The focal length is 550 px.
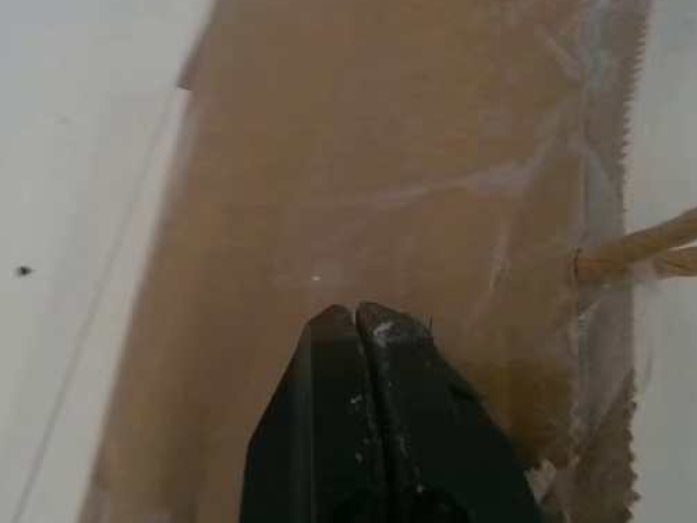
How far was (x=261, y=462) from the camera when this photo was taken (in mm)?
64

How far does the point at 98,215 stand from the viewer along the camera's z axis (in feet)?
0.772

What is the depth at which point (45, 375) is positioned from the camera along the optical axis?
0.207 meters

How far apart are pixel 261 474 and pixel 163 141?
0.683ft

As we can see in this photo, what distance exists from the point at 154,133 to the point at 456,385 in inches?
8.56

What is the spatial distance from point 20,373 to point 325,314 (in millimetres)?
177

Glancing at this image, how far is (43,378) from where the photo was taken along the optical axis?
0.206 m

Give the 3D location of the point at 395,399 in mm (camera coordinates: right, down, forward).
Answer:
(6, 17, 68)

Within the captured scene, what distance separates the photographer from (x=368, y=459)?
62 millimetres

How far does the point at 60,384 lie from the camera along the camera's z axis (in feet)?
0.670

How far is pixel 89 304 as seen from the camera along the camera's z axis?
217 millimetres

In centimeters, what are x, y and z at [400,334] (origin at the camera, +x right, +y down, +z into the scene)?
(0.8, 1.1, 8.1)

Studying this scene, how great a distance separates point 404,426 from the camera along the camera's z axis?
2.55 inches

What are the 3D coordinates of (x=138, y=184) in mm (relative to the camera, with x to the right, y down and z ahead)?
(-92, -34, 237)

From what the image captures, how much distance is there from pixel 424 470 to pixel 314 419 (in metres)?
0.014

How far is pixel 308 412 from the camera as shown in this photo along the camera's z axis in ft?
0.218

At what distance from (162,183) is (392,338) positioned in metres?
0.177
